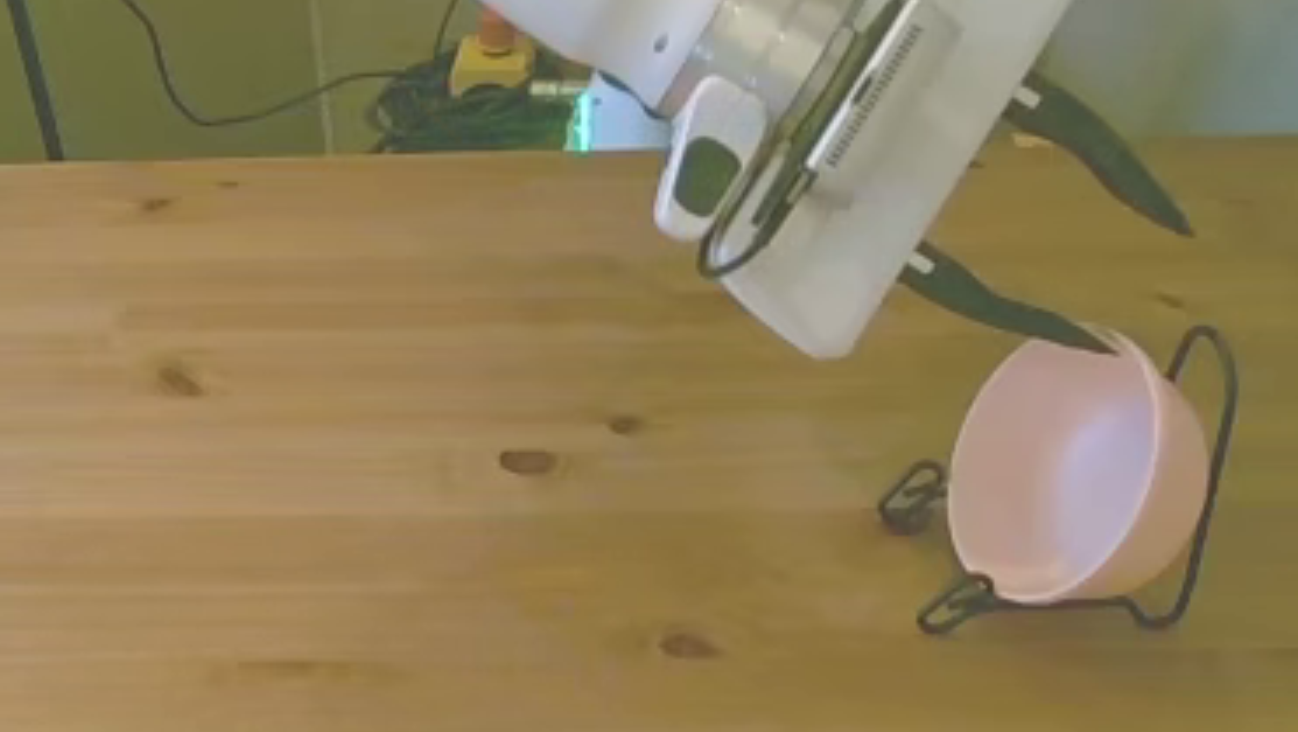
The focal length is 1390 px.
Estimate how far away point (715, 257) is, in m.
0.588
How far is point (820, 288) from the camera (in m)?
0.591
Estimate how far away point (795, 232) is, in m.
0.593
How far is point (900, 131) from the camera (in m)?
0.583
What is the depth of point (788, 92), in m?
0.564
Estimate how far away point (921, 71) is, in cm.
58.1
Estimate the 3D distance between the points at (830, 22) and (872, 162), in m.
0.063
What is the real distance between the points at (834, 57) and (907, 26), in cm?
3.6
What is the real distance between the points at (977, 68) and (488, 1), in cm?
20.7
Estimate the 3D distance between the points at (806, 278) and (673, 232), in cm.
6.1
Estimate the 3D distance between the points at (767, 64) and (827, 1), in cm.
3.9
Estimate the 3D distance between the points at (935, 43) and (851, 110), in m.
0.043
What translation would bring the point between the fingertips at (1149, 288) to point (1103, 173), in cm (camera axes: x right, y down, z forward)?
-2.5, -4.9, -1.2
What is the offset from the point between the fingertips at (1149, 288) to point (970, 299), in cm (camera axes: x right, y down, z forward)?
-7.7, 0.4, -0.2
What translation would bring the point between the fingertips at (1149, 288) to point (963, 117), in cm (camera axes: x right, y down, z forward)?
-8.4, -7.2, -1.4
